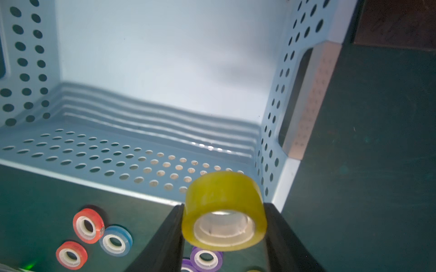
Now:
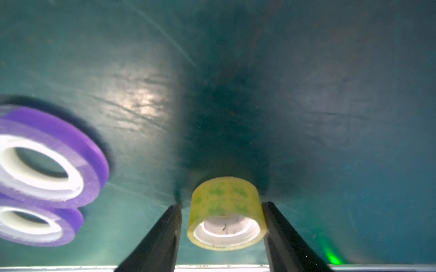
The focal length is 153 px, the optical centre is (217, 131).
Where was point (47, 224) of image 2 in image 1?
out of view
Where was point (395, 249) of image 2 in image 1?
out of view
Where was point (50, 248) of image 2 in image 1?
out of view
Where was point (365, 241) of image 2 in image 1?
out of view
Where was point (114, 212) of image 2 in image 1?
out of view
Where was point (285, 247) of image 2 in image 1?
on the gripper
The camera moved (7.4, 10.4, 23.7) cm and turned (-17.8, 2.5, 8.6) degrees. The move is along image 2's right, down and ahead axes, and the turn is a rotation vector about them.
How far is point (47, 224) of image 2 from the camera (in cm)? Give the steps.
Match in image 1: out of view, so can't triangulate
Depth by eye ≈ 10.0 cm
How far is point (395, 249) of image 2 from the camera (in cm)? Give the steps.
Match in image 1: out of view, so can't triangulate
Depth by eye ≈ 14.7 cm
